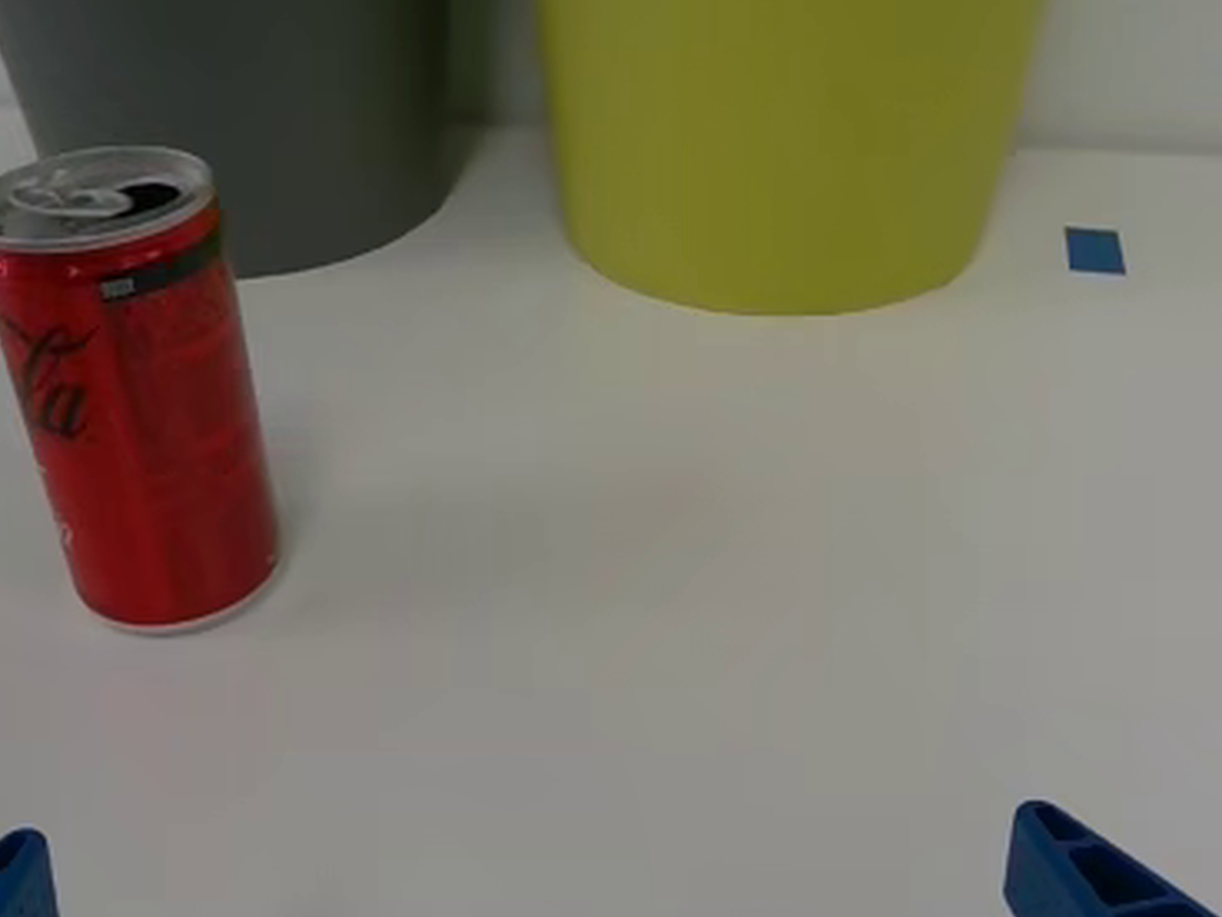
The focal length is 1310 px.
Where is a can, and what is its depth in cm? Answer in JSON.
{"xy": [121, 330], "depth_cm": 26.4}
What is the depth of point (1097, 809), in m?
0.257
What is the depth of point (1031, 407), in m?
0.385
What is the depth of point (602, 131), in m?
0.428
